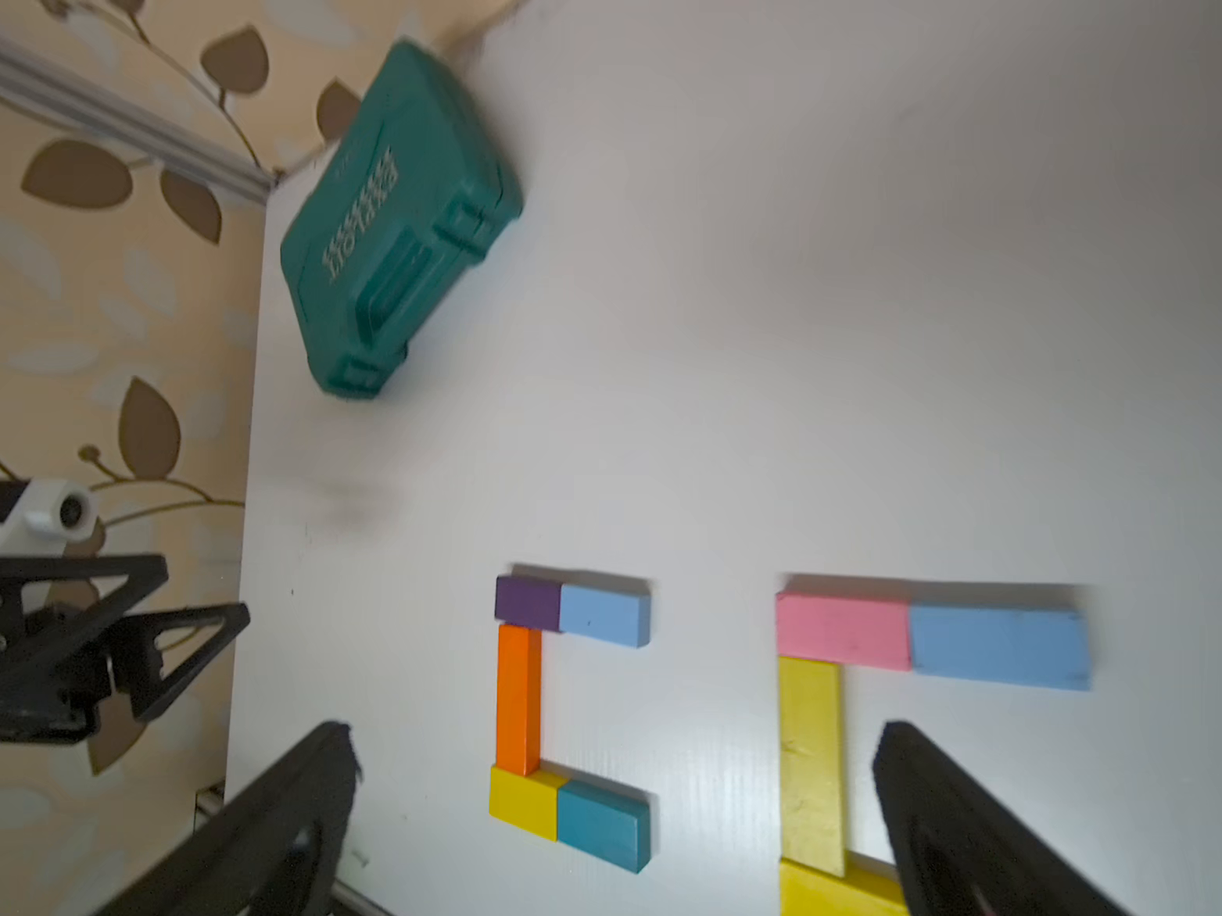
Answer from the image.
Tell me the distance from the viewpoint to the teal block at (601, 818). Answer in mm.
about 310 mm
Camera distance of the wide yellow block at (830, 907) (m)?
about 0.24 m
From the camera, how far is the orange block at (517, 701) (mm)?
about 354 mm
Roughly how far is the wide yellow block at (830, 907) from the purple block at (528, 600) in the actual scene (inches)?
about 9 in
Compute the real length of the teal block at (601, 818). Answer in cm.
about 6 cm
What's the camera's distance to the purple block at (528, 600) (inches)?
about 14 in
